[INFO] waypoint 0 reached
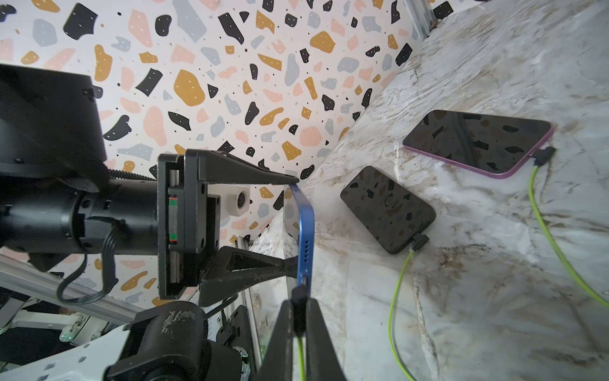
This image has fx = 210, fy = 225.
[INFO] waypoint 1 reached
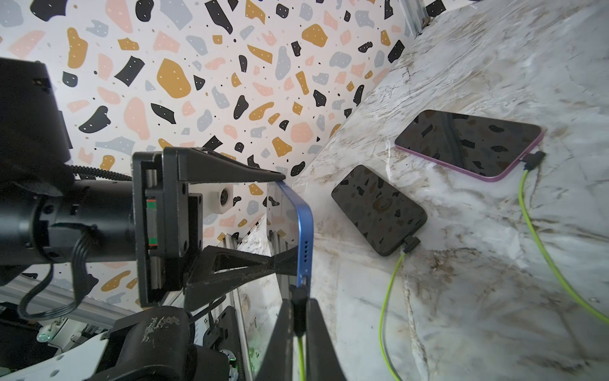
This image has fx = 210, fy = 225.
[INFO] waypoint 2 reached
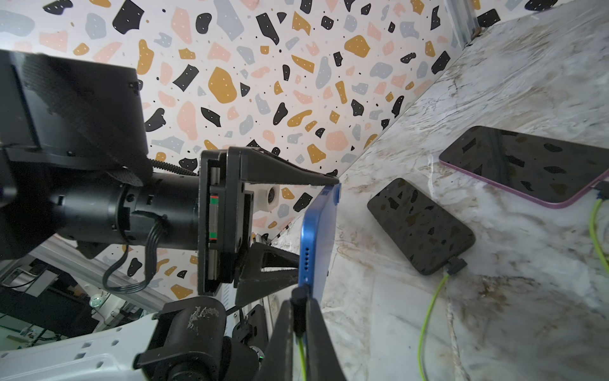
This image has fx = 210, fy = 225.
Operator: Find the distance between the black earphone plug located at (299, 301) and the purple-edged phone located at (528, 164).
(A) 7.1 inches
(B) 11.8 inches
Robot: B
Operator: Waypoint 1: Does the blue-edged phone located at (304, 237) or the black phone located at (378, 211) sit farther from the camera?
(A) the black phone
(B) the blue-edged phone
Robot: A
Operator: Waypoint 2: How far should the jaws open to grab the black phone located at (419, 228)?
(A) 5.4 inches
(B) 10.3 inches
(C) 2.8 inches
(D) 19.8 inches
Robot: C
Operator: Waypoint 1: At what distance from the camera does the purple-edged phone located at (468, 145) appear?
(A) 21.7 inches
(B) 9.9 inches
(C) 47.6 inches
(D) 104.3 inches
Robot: B
